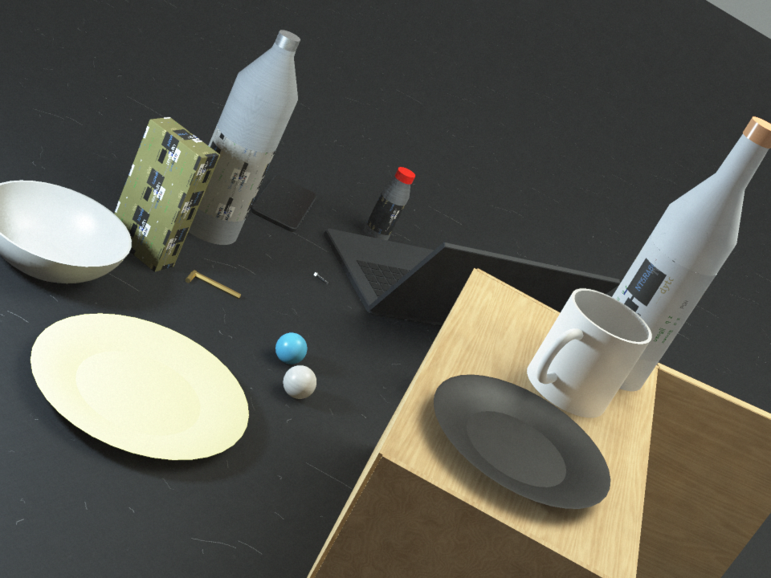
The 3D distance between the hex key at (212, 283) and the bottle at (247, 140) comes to twenty centimetres.
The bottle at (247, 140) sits one hundred sixty-five centimetres from the camera.
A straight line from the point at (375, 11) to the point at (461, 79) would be thirty-four centimetres long.
